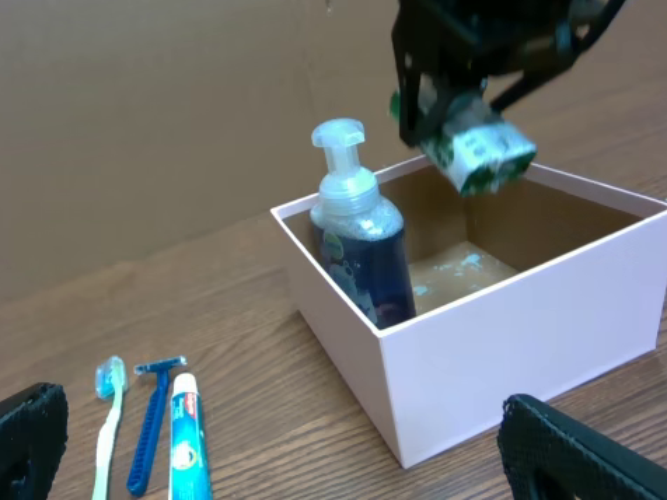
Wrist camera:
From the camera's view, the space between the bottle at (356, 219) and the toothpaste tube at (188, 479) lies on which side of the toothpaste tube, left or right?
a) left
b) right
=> b) right
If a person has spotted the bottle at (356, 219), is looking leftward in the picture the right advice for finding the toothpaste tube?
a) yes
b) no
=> a) yes
